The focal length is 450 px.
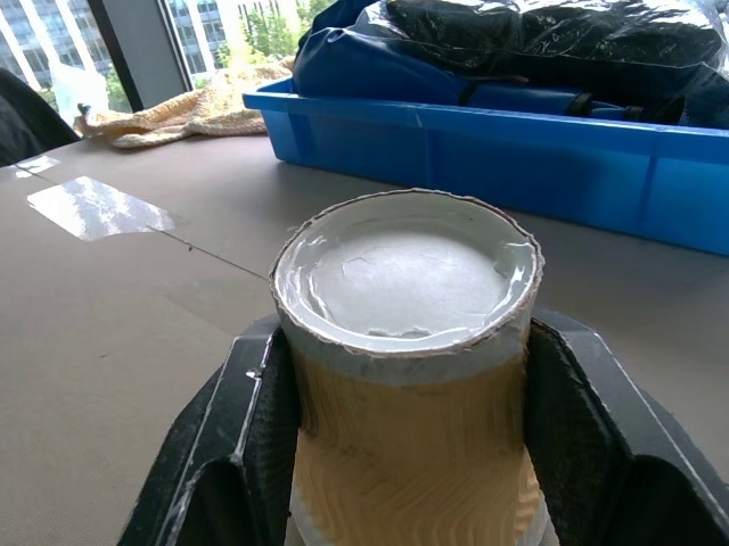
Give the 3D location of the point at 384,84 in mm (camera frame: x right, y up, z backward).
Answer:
(17, 125, -297)

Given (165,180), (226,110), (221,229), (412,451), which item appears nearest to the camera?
(412,451)

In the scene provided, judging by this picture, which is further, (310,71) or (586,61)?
(310,71)

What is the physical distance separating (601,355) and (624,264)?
171 mm

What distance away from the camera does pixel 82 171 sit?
465 millimetres

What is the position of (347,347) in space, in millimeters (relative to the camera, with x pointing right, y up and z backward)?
(-2, -12, -70)

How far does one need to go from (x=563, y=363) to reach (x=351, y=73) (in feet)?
0.920

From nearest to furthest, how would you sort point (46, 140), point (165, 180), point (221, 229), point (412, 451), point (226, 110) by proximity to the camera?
point (412, 451) → point (221, 229) → point (165, 180) → point (226, 110) → point (46, 140)

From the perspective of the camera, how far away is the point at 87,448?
0.557 ft

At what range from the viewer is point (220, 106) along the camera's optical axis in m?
0.518

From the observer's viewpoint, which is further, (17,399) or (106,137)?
(106,137)

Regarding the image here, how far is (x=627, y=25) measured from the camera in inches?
9.25

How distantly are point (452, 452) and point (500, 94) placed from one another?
24.2cm

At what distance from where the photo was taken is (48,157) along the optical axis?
529 millimetres

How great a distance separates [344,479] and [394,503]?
0.41 inches

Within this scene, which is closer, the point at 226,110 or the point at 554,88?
the point at 554,88

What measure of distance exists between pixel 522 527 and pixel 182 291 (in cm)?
20.8

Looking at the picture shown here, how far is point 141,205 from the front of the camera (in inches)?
14.24

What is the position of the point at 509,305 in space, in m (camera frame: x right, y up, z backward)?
(0.025, -0.005, -0.074)

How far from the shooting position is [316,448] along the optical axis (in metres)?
0.088

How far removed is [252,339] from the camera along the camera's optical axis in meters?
0.084

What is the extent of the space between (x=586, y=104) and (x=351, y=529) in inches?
9.24

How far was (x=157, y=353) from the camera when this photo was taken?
0.210m
